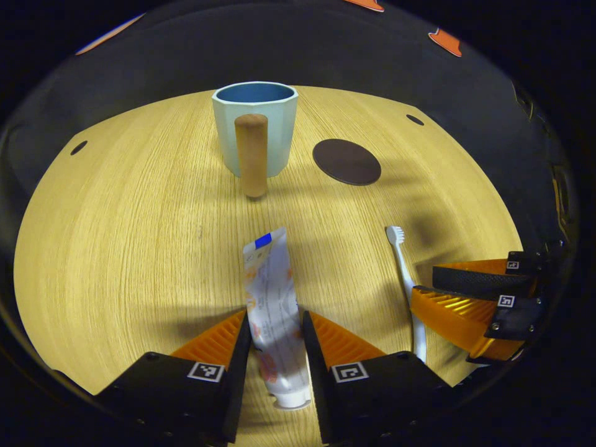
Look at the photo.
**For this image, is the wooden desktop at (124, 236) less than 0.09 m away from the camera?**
no

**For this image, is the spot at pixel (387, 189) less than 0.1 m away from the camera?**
no

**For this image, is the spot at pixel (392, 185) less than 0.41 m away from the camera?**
yes

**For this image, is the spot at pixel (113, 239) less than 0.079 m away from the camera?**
no

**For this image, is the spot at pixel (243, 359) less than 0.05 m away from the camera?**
no

